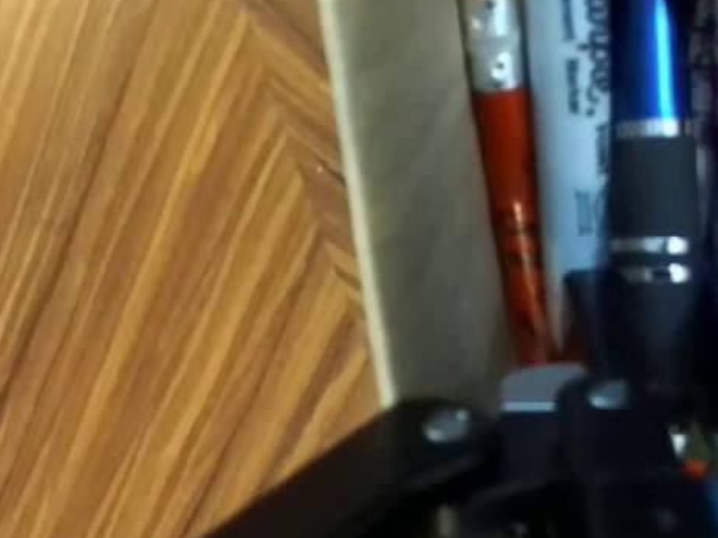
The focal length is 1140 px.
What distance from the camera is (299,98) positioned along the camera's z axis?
22.6cm

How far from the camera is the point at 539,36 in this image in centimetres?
15.9

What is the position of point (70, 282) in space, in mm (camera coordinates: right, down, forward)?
(-62, 3, 253)

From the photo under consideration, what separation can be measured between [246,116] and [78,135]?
1.40 inches

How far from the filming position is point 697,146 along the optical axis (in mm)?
160

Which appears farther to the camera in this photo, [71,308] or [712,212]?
[71,308]

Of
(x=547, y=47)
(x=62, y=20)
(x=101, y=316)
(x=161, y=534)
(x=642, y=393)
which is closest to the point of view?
(x=642, y=393)

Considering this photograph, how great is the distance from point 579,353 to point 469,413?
0.033 m

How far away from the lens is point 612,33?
0.519 ft

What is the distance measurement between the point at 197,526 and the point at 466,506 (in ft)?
0.573

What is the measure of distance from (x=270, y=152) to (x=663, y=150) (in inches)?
3.82

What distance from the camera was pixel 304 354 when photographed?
0.830 feet

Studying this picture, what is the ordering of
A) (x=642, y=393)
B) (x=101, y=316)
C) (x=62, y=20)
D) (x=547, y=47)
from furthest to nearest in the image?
1. (x=101, y=316)
2. (x=62, y=20)
3. (x=547, y=47)
4. (x=642, y=393)

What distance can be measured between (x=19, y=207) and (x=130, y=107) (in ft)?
0.116

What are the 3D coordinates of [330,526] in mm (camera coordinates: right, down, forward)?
(-2, 23, 105)

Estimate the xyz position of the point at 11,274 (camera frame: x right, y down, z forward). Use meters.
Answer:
(-0.075, 0.001, 0.254)

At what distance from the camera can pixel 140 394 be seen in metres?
0.264

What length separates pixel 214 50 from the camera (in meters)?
0.224

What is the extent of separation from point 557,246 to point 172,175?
0.099 m

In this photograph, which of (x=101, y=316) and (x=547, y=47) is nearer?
(x=547, y=47)

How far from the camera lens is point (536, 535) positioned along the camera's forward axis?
0.122 meters

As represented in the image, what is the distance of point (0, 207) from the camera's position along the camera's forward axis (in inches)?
9.74

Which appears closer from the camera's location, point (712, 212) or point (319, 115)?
point (712, 212)
